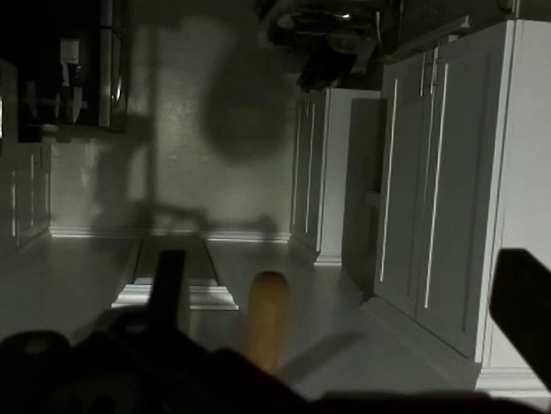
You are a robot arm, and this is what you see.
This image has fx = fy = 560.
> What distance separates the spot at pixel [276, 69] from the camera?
4.433 m.
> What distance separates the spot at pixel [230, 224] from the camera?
4.419 m.
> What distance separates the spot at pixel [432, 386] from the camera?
1.885 m.
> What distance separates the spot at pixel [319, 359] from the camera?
2.058 m.
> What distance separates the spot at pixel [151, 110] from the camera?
4.202 m.
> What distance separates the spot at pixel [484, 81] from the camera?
1.876 m.
